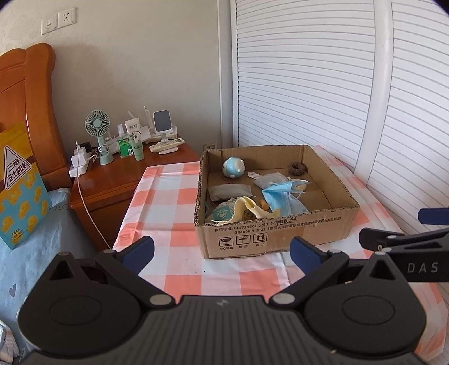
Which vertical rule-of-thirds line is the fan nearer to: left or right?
left
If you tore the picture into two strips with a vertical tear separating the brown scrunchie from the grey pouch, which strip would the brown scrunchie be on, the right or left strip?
right
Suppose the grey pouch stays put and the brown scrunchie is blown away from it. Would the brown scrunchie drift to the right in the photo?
yes
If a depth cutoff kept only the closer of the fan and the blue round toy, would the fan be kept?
no
